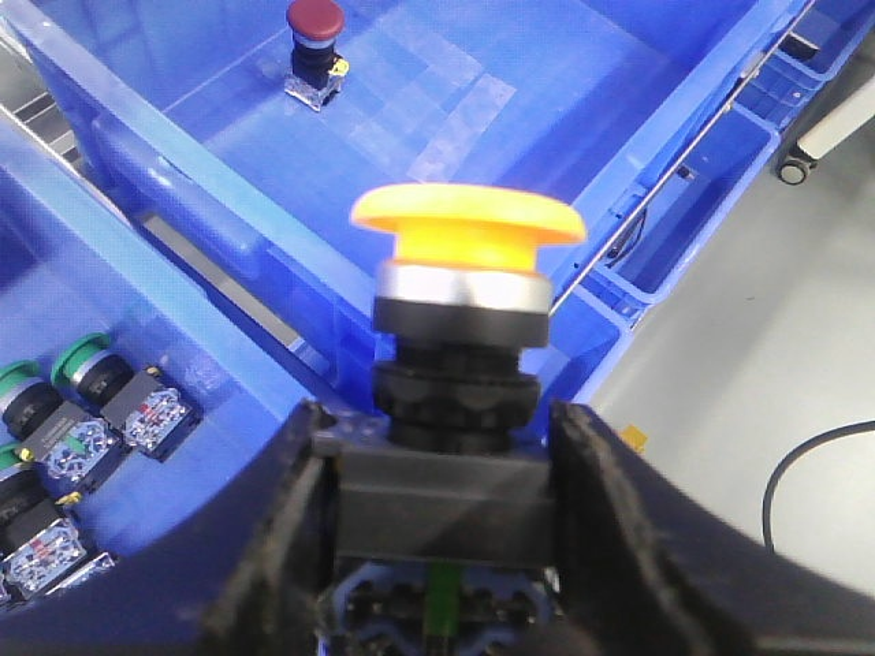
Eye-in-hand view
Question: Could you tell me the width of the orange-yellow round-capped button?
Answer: Maybe 12 mm.

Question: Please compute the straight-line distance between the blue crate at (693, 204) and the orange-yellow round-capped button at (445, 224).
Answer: Straight line: 1278 mm.

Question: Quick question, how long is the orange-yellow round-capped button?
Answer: 35 mm end to end.

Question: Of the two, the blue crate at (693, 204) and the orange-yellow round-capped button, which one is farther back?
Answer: The blue crate sits farther back.

